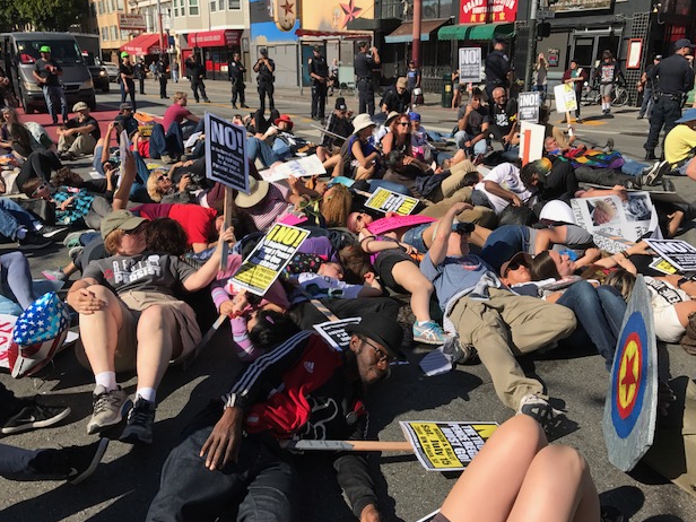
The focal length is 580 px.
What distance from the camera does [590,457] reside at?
3139 mm

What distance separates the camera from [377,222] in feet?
19.0

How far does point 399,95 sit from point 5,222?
9.03 metres

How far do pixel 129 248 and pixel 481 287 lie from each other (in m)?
2.58

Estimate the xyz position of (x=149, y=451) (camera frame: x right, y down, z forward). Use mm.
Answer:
(-1090, 1047, 3198)

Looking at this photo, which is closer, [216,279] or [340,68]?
[216,279]

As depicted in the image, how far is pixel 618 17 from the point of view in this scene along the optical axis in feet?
68.6

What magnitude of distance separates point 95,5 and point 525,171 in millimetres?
71857

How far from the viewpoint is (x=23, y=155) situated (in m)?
9.45

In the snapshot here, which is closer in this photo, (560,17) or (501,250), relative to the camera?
(501,250)

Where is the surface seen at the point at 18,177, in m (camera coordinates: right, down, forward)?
(-4.48, -1.13, 7.90)

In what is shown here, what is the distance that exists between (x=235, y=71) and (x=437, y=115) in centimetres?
689

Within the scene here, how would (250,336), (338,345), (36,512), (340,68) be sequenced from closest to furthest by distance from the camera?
1. (36,512)
2. (338,345)
3. (250,336)
4. (340,68)

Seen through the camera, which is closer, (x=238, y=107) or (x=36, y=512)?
(x=36, y=512)

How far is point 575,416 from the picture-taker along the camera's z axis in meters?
3.52

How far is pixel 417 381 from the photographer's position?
154 inches

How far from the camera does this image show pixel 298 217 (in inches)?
223

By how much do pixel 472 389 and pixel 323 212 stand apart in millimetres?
2937

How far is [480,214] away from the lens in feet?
20.9

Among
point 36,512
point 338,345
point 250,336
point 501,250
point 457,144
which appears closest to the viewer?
point 36,512

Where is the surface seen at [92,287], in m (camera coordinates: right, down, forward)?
(-1.51, 0.16, 3.43)

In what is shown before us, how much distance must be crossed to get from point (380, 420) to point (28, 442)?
2.01 m

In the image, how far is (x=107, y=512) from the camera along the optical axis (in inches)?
109
